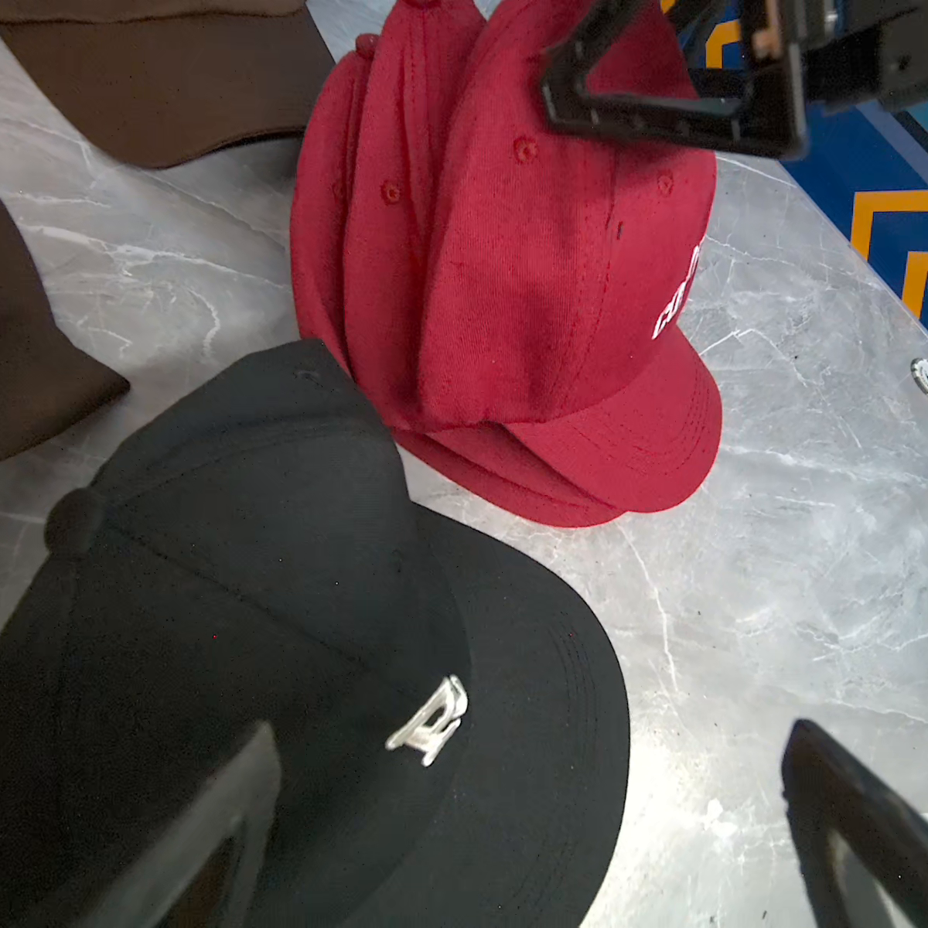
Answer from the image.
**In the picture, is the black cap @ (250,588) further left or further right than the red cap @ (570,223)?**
Left.

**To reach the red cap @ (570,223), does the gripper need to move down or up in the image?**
Up.

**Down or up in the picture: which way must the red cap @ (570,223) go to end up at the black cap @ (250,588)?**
Down.

